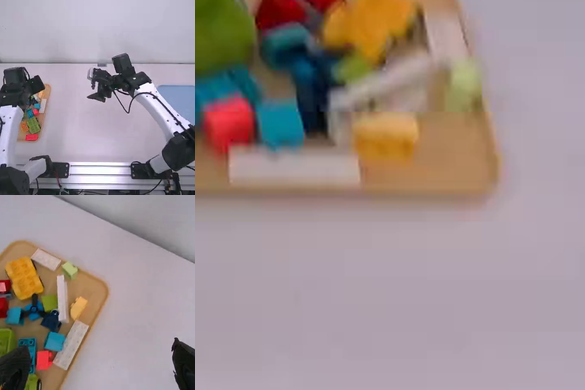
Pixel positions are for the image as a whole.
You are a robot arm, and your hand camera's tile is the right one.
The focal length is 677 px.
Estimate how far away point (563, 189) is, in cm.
52.7
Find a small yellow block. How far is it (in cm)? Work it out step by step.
Pixel: (386, 132)
Endpoints: (354, 137), (419, 137)
Size in the image = 419 - 354 = 65 px
True size ~ 4.8 cm
Depth = focal length * true size / size in the image = 677 * 4.8 / 65 = 50.0 cm
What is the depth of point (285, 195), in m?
0.494
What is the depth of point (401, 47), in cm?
59.0
